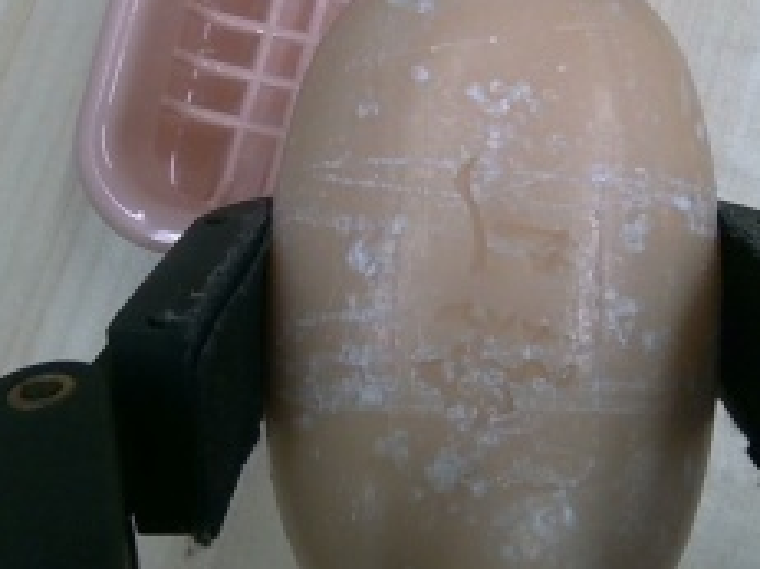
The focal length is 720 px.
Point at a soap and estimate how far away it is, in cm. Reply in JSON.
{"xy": [491, 350], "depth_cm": 7.3}
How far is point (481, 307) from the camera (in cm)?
7.4
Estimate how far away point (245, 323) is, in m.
0.079
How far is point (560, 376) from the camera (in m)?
0.073
